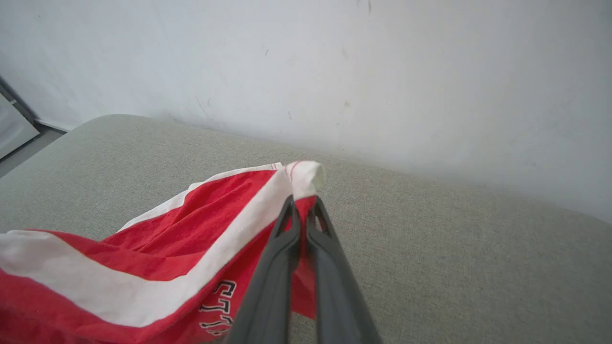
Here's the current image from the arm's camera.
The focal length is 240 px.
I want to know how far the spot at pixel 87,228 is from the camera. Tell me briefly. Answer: The spot at pixel 87,228 appears at a camera distance of 0.315 m.
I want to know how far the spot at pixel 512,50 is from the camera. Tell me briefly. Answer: The spot at pixel 512,50 appears at a camera distance of 0.278 m.
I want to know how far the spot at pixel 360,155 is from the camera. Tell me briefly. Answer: The spot at pixel 360,155 appears at a camera distance of 0.498 m.
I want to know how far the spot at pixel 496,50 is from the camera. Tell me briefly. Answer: The spot at pixel 496,50 appears at a camera distance of 0.285 m.
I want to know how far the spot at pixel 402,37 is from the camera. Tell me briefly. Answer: The spot at pixel 402,37 appears at a camera distance of 0.319 m.
